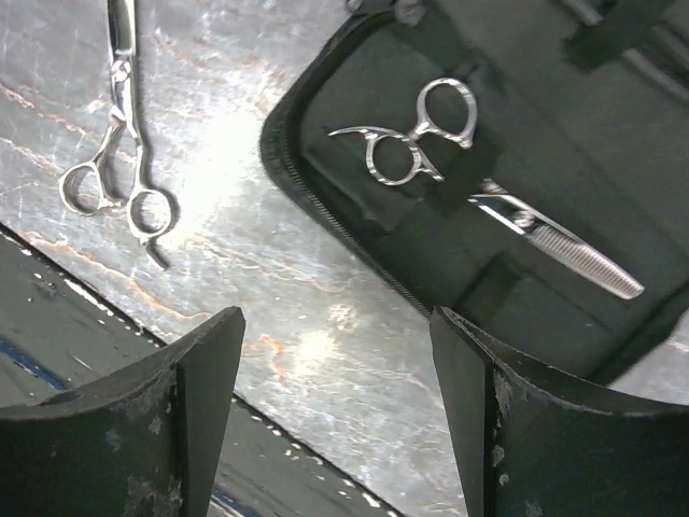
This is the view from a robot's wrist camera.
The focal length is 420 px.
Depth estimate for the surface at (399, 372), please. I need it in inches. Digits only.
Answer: 9.2
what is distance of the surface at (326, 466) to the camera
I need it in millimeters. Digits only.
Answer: 251
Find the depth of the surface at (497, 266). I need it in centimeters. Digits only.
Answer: 20.7
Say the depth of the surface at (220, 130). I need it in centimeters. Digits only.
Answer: 20.8
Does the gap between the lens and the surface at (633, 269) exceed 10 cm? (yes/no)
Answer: yes
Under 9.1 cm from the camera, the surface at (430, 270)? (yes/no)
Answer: no
